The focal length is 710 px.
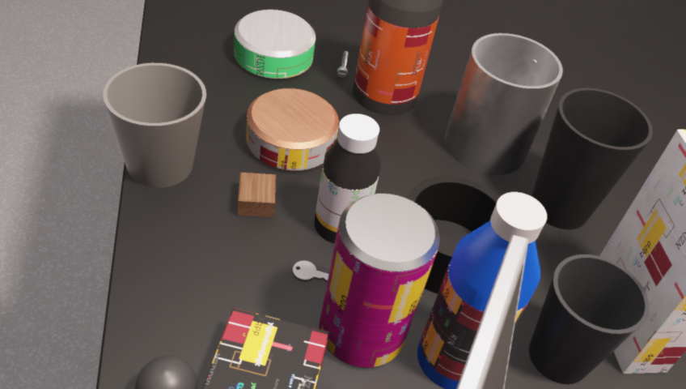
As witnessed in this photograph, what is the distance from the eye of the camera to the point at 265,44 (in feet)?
2.385

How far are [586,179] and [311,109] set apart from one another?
253 mm

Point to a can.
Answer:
[377,278]

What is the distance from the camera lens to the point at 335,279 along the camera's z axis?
47.5 centimetres

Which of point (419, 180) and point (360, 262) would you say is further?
point (419, 180)

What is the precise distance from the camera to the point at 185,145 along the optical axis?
590mm

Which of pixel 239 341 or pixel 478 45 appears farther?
pixel 478 45

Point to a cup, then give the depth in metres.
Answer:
(595, 301), 0.534 metres

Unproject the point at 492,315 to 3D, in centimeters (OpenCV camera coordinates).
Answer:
(6.3, 5.1, 30.1)

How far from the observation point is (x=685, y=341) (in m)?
0.523

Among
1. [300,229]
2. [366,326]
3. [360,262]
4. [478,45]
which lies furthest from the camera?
[478,45]

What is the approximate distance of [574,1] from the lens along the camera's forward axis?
3.126 ft

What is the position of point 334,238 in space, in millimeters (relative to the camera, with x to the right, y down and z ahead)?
(-7, 37, 597)

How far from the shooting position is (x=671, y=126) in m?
0.785

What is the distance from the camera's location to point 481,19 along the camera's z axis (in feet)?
2.914

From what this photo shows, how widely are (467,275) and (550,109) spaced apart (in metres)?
0.391

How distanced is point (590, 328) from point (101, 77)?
5.249ft

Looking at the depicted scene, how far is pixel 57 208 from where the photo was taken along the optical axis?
4.917 feet

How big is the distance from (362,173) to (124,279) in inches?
7.86
